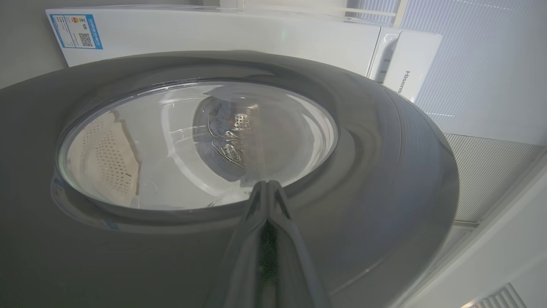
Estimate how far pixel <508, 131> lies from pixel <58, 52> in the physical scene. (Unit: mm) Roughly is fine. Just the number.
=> 2049
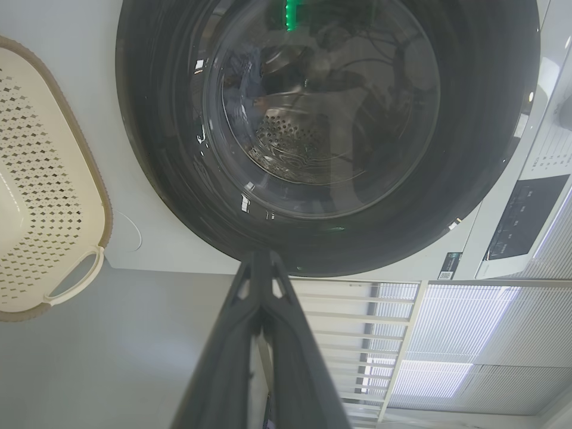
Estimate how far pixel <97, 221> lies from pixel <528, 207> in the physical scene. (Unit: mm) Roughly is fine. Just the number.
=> 626
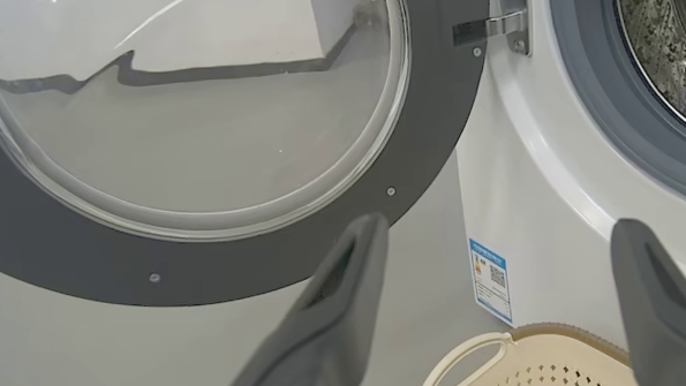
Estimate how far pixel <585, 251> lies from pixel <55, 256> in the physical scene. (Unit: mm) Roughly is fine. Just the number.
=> 419
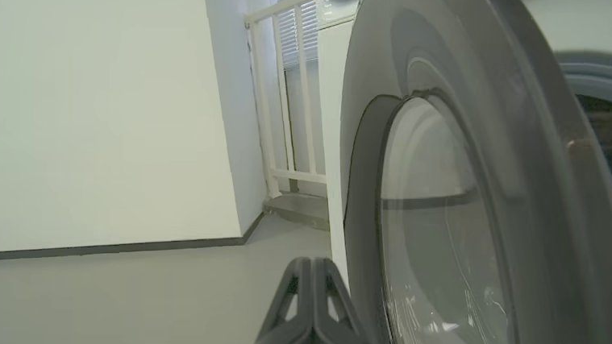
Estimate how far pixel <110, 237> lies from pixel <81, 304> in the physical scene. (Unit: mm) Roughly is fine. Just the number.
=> 462
